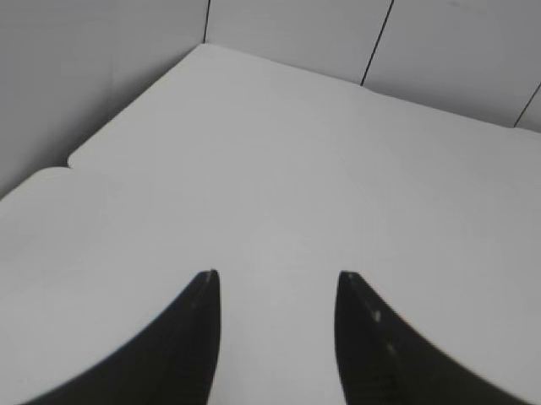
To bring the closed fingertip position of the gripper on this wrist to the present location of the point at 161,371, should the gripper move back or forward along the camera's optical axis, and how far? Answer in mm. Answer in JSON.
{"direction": "back", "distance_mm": 51}

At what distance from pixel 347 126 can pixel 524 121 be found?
1.165 ft

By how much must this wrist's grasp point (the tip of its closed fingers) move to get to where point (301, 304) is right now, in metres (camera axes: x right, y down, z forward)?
(0.019, 0.054, 0.195)

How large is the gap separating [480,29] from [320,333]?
0.59 m

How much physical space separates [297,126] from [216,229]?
0.25 meters

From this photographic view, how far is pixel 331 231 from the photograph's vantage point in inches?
15.56

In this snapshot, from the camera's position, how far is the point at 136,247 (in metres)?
0.33

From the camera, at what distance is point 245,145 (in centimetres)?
49.7

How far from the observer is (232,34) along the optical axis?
0.72 meters

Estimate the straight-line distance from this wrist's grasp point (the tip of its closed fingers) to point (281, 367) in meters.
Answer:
0.17

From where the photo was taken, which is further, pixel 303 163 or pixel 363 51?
pixel 363 51

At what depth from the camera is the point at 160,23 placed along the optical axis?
56.8 centimetres

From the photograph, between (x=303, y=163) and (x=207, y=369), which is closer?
(x=207, y=369)

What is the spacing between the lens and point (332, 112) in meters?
0.63

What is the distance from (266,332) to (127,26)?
401 mm

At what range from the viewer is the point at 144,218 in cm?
35.7

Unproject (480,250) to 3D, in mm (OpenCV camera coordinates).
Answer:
(213, 61, 429)

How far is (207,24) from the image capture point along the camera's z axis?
2.344 feet

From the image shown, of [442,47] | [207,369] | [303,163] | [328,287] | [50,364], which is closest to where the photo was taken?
[207,369]

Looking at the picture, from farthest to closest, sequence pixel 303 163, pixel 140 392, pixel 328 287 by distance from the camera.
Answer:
pixel 303 163 → pixel 328 287 → pixel 140 392

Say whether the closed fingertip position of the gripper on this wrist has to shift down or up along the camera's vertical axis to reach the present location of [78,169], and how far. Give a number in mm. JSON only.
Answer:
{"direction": "up", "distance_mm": 53}

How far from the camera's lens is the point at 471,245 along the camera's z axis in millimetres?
434

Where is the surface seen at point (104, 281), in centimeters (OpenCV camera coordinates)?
(-12.0, 6.4, 29.6)

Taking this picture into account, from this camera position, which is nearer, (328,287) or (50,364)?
(50,364)

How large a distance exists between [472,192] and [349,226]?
0.21 m

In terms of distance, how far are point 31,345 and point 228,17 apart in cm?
59.8

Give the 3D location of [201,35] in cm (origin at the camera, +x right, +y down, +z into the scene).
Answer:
(-12.1, -26.5, 70.8)
